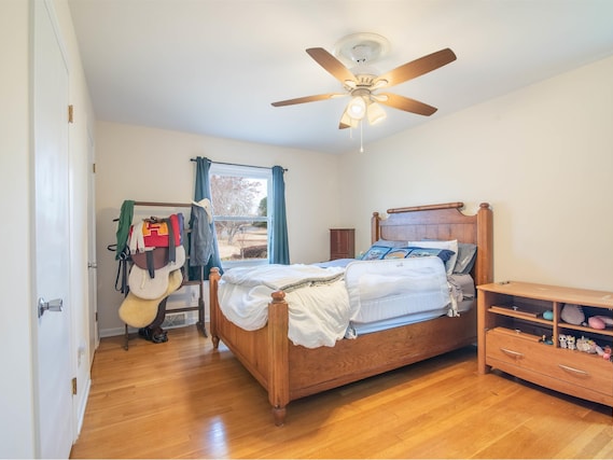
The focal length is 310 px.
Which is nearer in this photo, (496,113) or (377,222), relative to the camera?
(496,113)

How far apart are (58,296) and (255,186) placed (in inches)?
131

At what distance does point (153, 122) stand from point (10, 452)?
136 inches

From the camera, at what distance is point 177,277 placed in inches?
138

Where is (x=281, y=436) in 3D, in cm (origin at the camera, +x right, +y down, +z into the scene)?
(-14, 118, 179)

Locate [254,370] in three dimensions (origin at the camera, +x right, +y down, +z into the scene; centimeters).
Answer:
(-36, 99, 223)

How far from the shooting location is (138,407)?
2.13 m

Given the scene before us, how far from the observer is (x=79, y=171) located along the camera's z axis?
7.29ft

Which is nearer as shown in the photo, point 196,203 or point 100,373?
point 100,373

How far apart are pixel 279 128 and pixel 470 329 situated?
302 centimetres

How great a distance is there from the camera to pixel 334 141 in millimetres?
4386

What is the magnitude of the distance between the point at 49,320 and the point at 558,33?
10.4ft

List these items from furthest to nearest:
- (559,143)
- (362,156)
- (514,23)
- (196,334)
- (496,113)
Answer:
1. (362,156)
2. (196,334)
3. (496,113)
4. (559,143)
5. (514,23)

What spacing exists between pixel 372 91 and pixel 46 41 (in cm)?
175

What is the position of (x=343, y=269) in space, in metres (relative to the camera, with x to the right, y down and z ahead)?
(0.30, 0.32, 2.48)

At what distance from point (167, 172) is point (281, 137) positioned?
152 cm

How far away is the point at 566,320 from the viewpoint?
6.97 ft

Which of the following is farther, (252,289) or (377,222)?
(377,222)

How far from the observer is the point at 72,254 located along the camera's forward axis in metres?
1.91

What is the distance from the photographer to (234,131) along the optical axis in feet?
13.1

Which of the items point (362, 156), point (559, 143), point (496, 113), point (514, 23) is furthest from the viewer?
point (362, 156)

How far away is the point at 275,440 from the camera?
5.80 feet

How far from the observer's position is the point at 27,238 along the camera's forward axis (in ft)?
3.48
